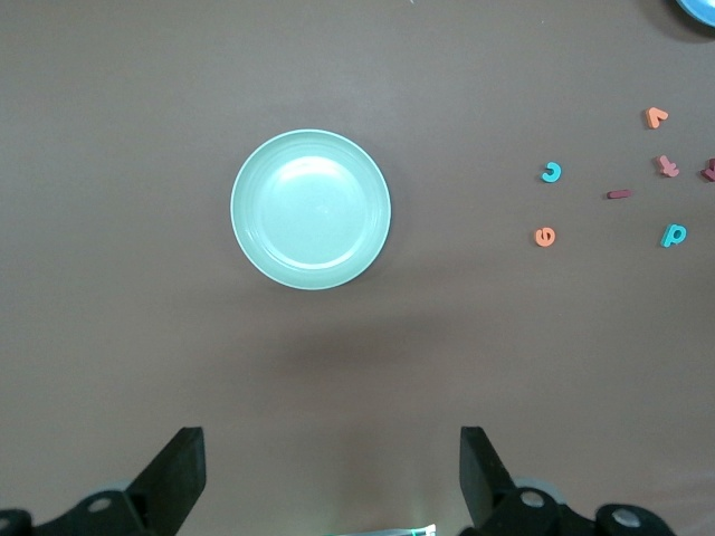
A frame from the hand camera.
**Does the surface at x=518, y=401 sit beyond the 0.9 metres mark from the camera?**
no

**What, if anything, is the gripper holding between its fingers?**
Nothing; the gripper is empty.

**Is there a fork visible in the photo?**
No, there is no fork visible in the photo.

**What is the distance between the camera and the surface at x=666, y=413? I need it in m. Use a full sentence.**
The surface at x=666, y=413 has a depth from the camera of 0.635 metres.

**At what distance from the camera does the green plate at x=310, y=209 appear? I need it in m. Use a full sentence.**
Looking through the camera, the green plate at x=310, y=209 is about 0.554 metres away.

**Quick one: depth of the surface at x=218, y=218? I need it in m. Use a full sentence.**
In this image, the depth of the surface at x=218, y=218 is roughly 0.558 metres.

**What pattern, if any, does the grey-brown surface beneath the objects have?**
Plain, with no distinct pattern.

